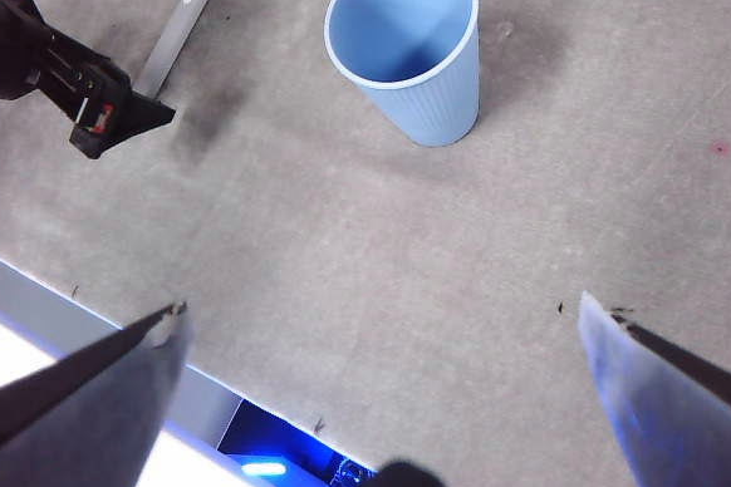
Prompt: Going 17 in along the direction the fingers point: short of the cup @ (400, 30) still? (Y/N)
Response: N

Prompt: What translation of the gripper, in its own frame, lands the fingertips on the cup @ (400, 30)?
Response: 0.2 in to the right, 1.9 in up, 10.2 in forward

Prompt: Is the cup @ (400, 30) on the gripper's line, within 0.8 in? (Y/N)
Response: N

